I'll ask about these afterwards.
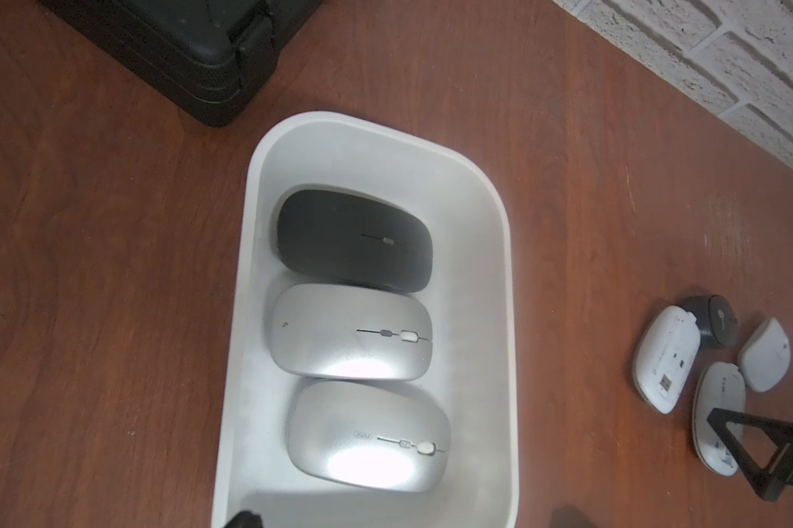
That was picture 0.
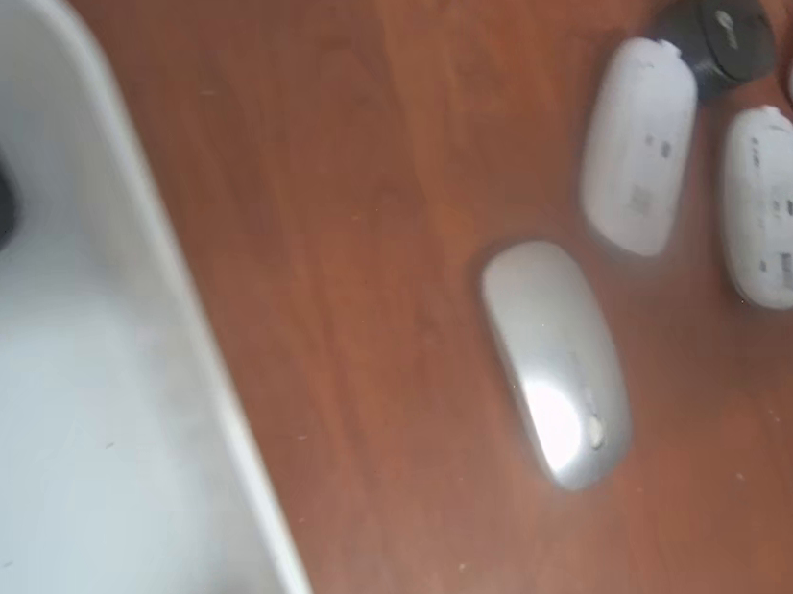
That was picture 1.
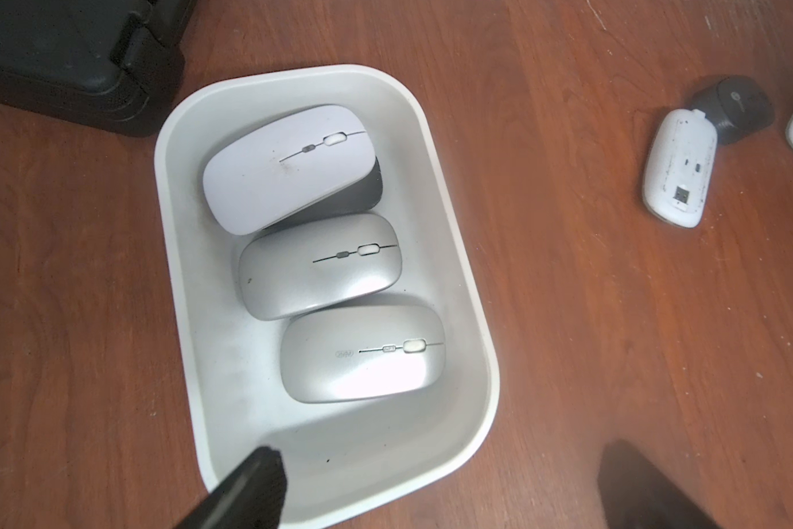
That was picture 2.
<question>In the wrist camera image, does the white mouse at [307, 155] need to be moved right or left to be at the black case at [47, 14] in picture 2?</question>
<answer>left</answer>
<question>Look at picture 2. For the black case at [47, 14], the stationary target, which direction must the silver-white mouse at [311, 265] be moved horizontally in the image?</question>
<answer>left</answer>
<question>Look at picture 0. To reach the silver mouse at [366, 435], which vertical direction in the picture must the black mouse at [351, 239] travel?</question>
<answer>down</answer>
